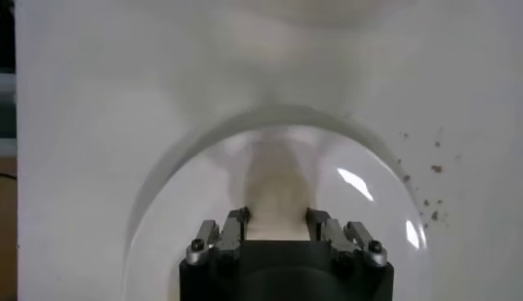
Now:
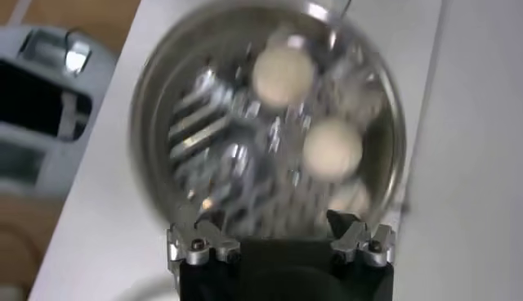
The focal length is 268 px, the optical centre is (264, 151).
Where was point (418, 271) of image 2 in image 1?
out of view
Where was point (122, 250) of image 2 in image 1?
[136, 99]
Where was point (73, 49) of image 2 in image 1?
out of view
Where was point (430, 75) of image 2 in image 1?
out of view
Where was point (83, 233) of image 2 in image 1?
[65, 84]
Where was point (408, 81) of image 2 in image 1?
out of view
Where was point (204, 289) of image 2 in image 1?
on the gripper
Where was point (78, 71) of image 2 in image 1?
out of view
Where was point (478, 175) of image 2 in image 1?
out of view
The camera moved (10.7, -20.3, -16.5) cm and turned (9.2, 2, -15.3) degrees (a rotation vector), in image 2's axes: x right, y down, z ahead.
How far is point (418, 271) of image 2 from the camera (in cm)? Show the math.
Same point in image 1: out of view, so can't triangulate
Depth by eye ≈ 52.6 cm
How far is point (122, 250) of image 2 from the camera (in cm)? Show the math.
Same point in image 1: (136, 99)
Lens distortion: small
Corrected for the turn = (136, 99) rotated by (-9.2, -2, 15.3) degrees = (141, 109)
Disparity in y = 109 - 250 = -141 px
Pixels from centre = 109 - 151 = -42 px
Depth = (focal length × move down - pixels from centre × move ahead) / disparity = (268 × (-20.3) - (-42) × (-16.5)) / (-141) = (-5440.4 - 693) / (-141) = -6133.4 / (-141) = 43.5 cm
